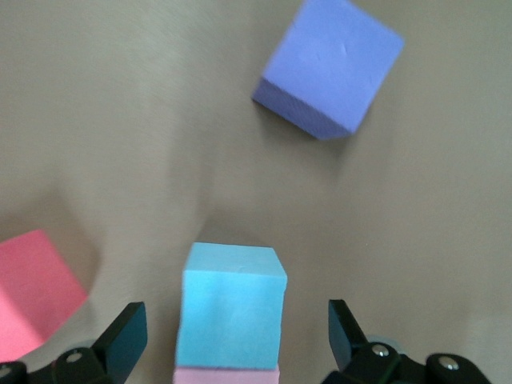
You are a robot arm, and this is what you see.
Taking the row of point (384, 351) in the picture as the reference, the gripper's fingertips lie above it.
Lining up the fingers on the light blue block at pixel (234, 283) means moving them 0.2 centimeters left and 0.8 centimeters up.
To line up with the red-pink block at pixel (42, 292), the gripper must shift left.
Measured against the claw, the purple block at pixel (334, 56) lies right.
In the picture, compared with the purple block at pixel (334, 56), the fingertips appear lower.
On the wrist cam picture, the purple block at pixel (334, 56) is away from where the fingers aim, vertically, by 13.3 centimeters up.
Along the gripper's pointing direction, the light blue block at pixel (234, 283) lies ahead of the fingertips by 1.0 centimeters.
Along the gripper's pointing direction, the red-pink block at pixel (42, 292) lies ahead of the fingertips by 2.2 centimeters.
